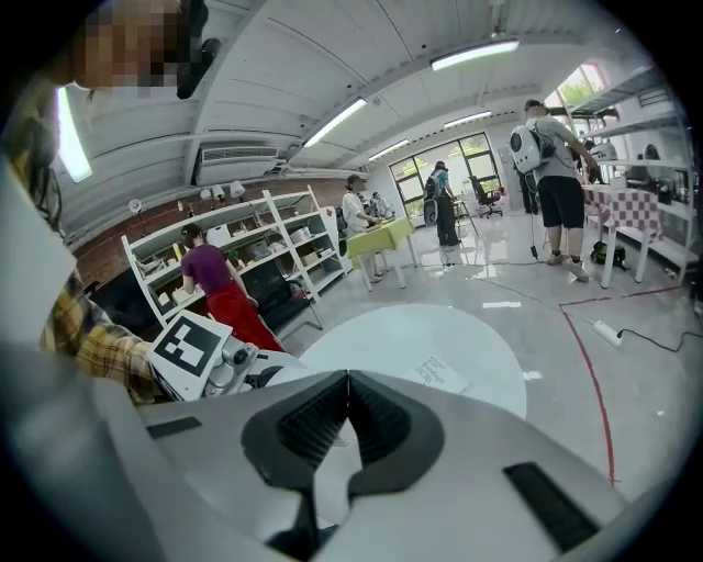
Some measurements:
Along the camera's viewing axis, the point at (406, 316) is 0.4 m out.
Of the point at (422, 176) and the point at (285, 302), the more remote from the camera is the point at (422, 176).
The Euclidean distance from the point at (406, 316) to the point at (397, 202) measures 5.8 m.
